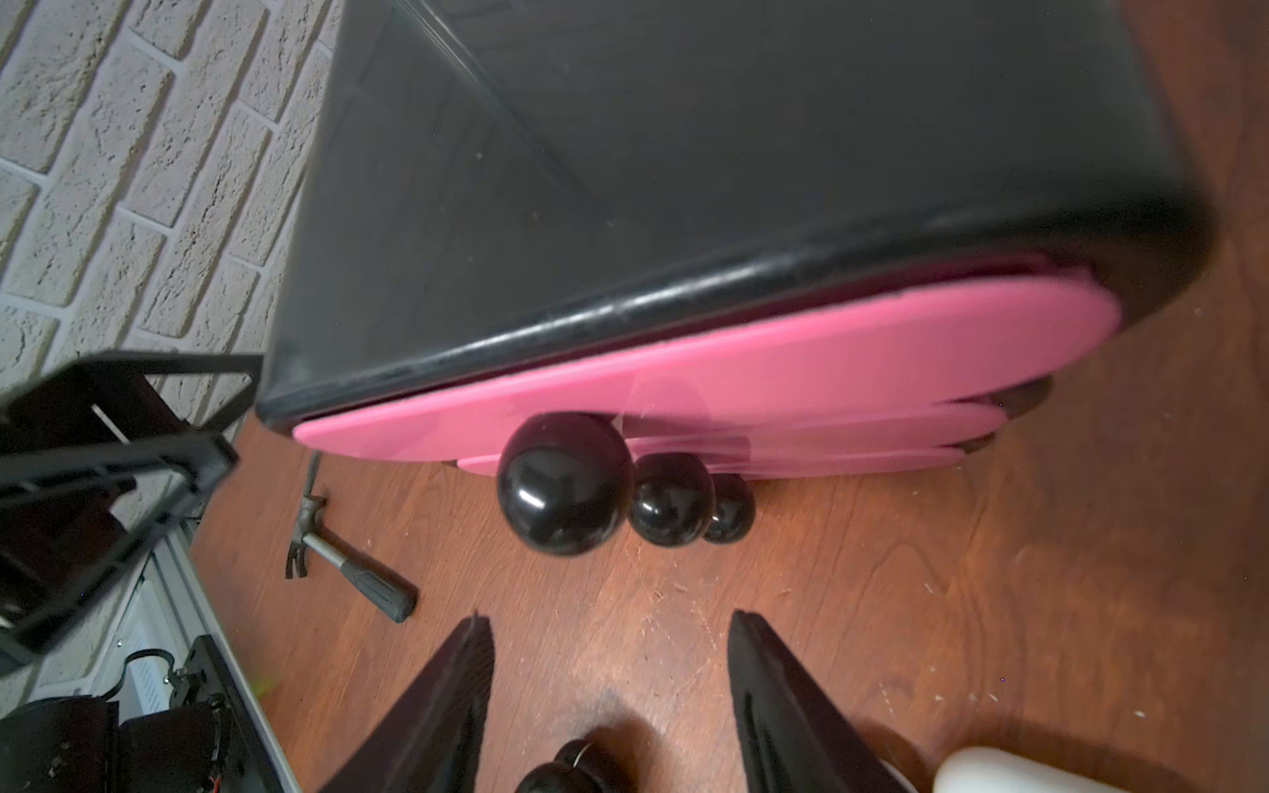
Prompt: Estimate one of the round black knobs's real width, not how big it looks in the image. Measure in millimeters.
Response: approximately 26 mm

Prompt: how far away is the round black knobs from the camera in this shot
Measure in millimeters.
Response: approximately 79 mm

